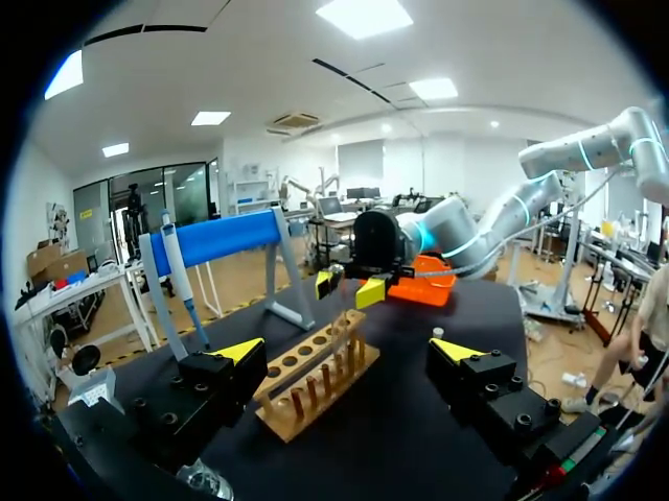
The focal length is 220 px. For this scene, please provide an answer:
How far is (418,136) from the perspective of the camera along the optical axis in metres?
4.613

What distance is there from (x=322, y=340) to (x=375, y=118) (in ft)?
14.273

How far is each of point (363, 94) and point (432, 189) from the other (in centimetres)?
293.9

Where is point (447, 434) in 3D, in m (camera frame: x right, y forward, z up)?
(0.140, 0.211, -0.239)

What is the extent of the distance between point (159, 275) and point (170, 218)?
5686 mm

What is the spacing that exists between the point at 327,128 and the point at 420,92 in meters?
2.312

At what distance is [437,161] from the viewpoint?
4557mm

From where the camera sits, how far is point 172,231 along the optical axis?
256mm

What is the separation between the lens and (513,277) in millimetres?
1517

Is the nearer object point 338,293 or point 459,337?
point 338,293

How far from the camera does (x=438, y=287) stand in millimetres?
532

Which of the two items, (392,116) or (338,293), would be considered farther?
(392,116)

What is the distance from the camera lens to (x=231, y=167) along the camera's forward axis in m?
4.055

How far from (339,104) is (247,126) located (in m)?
1.926

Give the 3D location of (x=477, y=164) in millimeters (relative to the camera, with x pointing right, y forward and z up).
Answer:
(2941, 4002, 2178)

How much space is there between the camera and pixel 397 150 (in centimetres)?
508.0

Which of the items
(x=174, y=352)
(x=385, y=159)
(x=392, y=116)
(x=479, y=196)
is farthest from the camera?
(x=385, y=159)

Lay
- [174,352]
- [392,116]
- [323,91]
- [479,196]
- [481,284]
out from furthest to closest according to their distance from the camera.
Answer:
[479,196] > [392,116] > [323,91] > [481,284] > [174,352]

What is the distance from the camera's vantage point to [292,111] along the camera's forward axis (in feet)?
10.433

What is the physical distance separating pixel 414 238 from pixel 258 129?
15.936ft

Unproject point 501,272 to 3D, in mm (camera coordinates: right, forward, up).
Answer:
(2225, 2622, -165)

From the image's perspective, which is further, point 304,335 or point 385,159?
point 385,159

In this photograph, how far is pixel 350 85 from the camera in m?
2.349
